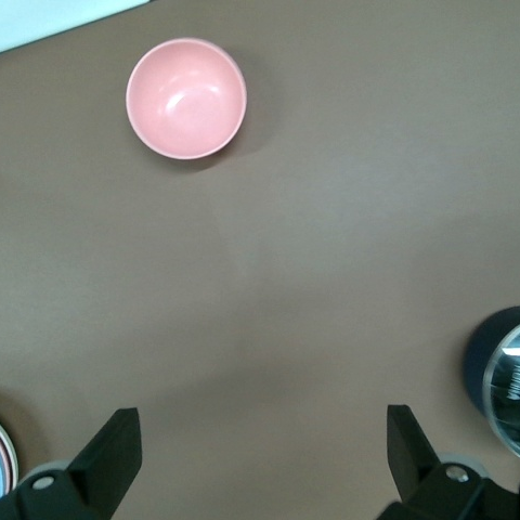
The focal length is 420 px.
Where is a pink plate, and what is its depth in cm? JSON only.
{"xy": [186, 87], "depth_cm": 49.8}
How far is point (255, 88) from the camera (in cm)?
51.4
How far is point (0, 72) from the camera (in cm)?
52.1
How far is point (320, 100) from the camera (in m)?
0.513
